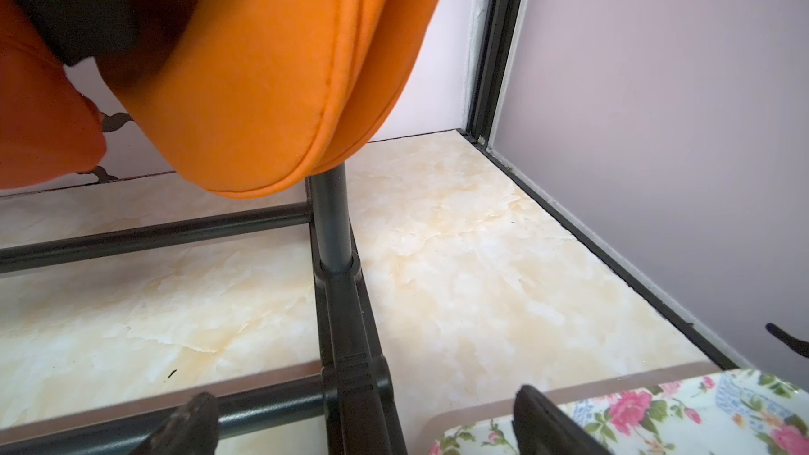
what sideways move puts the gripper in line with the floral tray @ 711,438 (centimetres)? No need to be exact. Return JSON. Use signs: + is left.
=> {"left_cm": -18}
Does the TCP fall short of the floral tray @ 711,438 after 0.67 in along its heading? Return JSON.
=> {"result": true}
